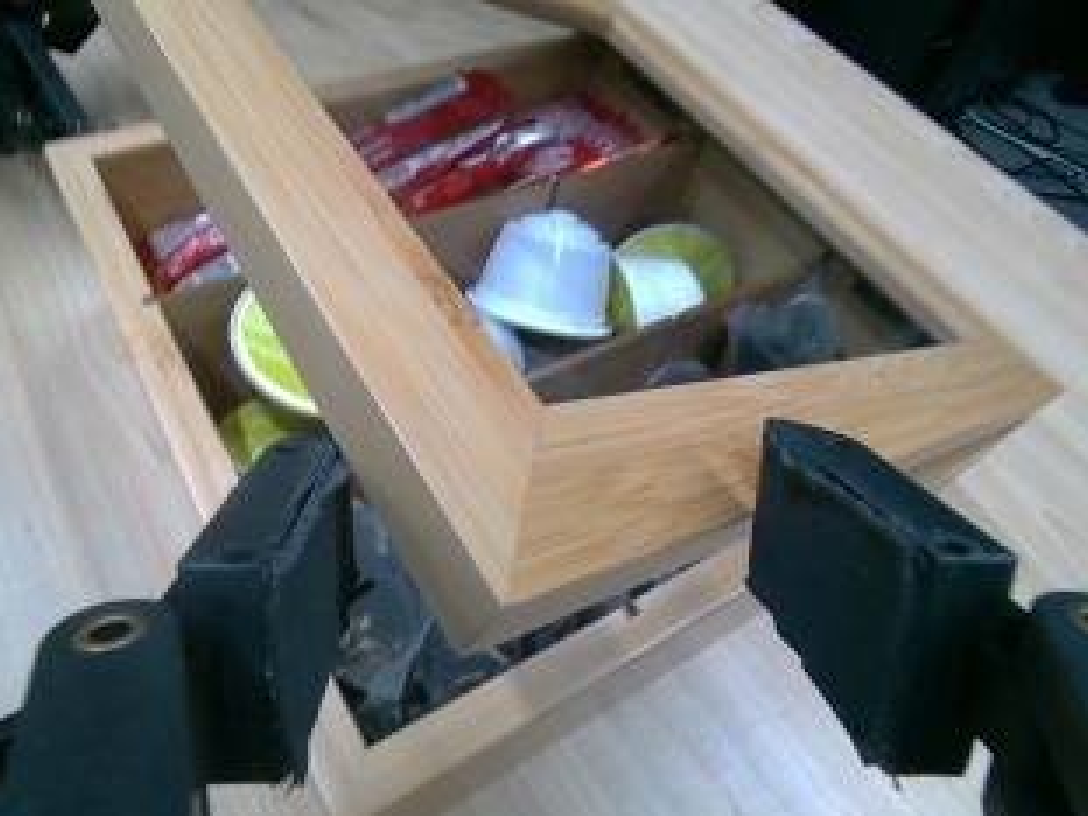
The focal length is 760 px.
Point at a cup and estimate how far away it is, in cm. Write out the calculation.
Location: (544, 278)
Edge pixels: (484, 274), (606, 274)
Size in pixels = 606 - 484 = 122 px
Actual size ≈ 4.1 cm
Distance from the camera = focal length · actual size / size in pixels = 760 · 4.1 / 122 = 25.5 cm
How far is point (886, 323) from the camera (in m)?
0.250
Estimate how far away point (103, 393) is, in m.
0.280
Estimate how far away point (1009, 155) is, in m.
1.632
